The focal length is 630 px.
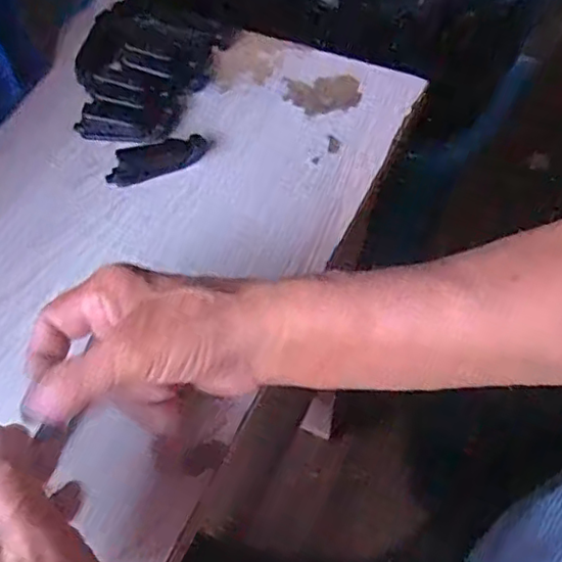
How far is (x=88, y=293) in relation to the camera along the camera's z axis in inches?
12.49

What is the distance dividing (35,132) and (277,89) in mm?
196

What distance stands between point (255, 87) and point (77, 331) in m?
0.28

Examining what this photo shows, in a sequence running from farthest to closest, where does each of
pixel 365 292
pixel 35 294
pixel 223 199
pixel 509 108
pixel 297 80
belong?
pixel 509 108 → pixel 297 80 → pixel 223 199 → pixel 35 294 → pixel 365 292

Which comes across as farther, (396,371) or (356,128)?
(356,128)

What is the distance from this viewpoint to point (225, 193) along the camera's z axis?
471mm

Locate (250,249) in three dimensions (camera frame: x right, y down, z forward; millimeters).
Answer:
(-22, -22, 458)

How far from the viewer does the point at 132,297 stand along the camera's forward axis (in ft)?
1.02

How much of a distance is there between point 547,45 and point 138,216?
0.65 metres

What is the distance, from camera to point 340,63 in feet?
1.75

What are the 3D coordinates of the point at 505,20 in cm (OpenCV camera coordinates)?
(28.1, -32.5, 83.5)

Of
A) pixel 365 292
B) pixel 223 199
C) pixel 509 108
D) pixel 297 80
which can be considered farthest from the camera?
pixel 509 108

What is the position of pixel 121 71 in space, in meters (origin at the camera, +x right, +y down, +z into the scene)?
(-0.128, -0.167, 0.511)

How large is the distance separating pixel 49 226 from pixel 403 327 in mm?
280

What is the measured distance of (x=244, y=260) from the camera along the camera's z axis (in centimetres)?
45.6

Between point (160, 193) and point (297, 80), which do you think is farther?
point (297, 80)

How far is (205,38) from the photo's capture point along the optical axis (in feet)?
1.78

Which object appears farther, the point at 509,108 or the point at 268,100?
the point at 509,108

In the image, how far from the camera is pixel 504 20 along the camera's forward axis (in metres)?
0.83

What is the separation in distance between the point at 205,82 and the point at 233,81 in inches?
0.89

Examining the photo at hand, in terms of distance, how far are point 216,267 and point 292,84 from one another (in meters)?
0.17

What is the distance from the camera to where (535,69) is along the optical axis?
88.0 centimetres

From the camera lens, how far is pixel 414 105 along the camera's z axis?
0.50 meters
